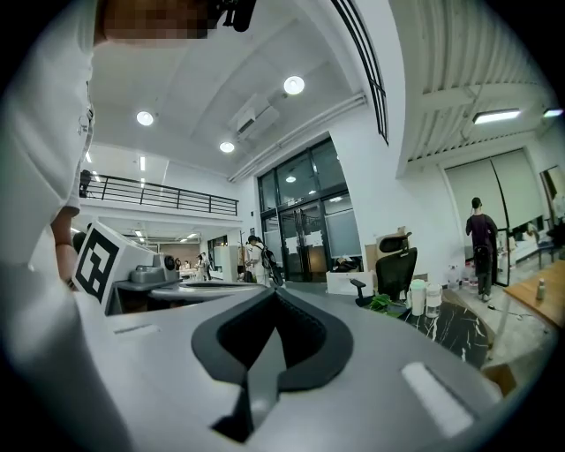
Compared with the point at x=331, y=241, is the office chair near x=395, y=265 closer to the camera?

Yes

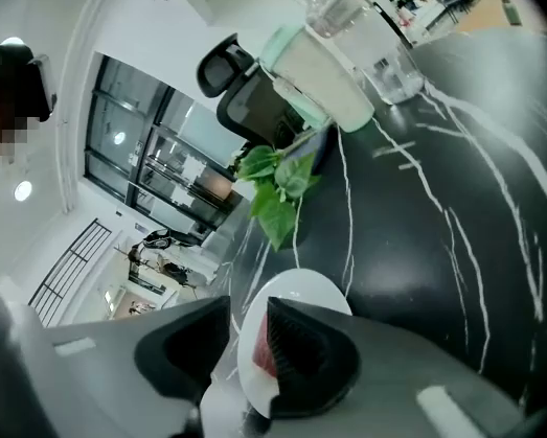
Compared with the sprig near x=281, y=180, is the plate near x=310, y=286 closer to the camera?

Yes

